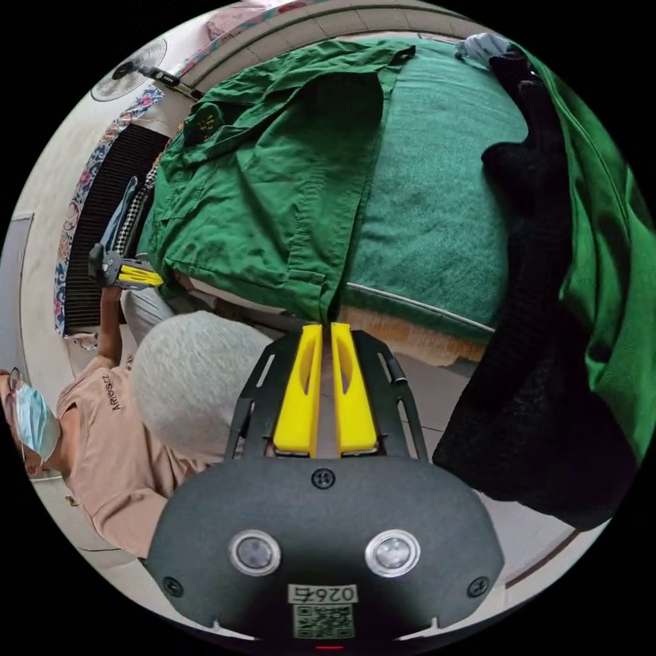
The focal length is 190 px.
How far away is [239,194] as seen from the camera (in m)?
0.250

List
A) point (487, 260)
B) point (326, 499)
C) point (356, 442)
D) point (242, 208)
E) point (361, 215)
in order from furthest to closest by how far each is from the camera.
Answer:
point (242, 208) → point (361, 215) → point (487, 260) → point (356, 442) → point (326, 499)

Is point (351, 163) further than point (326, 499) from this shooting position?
Yes

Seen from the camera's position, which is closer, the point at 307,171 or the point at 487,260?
the point at 487,260

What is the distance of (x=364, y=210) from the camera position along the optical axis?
0.179 meters

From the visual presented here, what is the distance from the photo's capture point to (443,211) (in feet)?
0.483

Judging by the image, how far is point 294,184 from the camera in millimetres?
204

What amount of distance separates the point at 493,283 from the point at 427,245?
0.235 ft

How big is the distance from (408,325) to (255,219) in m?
0.247

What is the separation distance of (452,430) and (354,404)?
0.100 meters

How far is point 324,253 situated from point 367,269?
0.048m

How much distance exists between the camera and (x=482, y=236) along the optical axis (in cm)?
13.3

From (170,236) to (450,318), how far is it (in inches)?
21.78

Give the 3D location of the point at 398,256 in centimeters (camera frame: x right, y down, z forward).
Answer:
(6.5, -7.3, 16.8)

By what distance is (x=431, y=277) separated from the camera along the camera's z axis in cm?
15.7

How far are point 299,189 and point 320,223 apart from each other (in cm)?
6.6

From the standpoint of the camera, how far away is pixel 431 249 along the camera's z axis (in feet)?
0.510

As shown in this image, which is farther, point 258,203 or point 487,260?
point 258,203

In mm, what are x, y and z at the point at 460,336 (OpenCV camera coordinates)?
(122, 3, 157)

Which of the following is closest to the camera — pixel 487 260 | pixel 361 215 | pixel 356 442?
pixel 356 442

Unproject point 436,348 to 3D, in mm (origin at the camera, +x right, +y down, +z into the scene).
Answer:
(108, 15, 180)

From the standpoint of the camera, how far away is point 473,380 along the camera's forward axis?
0.366 feet

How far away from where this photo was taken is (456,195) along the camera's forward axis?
13.9 cm
